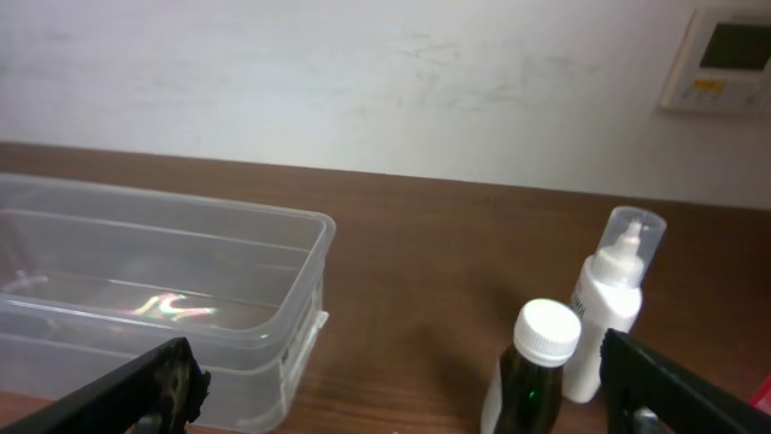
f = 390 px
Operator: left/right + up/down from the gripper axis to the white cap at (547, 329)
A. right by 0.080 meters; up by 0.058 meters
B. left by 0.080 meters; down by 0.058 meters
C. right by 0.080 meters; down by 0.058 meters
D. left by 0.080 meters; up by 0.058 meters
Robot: C
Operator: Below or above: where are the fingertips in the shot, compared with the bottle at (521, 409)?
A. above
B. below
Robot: A
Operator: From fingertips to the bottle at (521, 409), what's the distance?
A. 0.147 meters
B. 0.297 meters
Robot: A
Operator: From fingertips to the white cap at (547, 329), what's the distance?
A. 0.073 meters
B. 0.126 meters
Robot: B
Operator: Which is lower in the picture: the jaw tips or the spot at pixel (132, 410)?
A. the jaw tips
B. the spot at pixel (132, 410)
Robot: B
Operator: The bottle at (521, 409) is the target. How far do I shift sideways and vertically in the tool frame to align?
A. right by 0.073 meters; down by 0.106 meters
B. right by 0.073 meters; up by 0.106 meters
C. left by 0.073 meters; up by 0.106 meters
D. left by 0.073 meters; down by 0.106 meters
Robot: A
